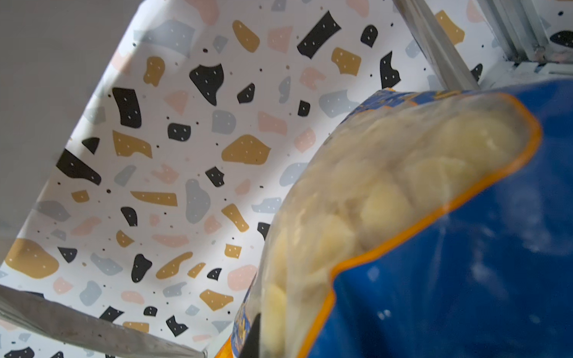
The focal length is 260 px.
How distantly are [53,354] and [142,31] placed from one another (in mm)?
490

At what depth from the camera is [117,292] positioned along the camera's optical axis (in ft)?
1.30

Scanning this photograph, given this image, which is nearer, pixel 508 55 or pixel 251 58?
pixel 251 58

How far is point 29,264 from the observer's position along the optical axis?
352mm

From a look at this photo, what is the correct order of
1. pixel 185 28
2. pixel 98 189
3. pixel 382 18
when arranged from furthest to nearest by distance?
pixel 98 189, pixel 382 18, pixel 185 28

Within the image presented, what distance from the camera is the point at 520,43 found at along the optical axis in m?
0.32

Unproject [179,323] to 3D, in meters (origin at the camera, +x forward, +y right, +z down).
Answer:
(0.440, -0.183, 0.231)

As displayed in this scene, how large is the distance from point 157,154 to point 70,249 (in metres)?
0.18

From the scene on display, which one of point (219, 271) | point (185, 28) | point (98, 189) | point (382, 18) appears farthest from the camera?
point (219, 271)

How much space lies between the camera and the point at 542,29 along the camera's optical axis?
30.7 centimetres

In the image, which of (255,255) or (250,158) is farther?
(255,255)

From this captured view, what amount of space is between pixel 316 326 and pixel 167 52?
312mm

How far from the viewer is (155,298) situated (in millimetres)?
412

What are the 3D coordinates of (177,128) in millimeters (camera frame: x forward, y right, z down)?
(319, -134, -59)

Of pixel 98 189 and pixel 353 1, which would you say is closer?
pixel 353 1

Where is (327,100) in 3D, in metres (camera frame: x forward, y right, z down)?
(0.337, 0.055, -0.096)

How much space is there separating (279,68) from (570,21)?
0.33 meters

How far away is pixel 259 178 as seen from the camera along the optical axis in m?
0.36

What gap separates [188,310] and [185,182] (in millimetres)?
223

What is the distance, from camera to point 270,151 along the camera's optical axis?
0.35 metres

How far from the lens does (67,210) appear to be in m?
0.33

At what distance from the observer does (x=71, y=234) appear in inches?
13.66

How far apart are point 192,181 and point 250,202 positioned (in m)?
0.09
